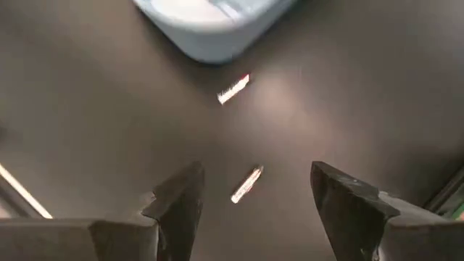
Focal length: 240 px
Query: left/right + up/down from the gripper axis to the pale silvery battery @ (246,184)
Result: Right: 3 mm; down: 86 mm.
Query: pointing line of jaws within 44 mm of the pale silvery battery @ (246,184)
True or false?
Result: False.
